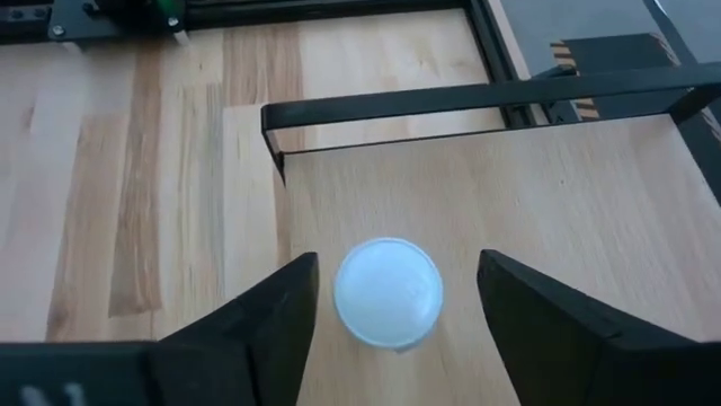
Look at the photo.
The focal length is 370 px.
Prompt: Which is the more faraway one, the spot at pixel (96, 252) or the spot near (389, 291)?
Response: The spot at pixel (96, 252).

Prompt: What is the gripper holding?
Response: Nothing; its jaws are open

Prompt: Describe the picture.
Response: Two open black gripper jaws are on either side of a round, bluish-white object on a light wooden board with a black metal rail, beside a striped wooden tabletop.

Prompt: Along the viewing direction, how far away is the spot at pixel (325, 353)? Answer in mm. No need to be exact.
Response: ~137 mm.

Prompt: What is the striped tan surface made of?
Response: Wood

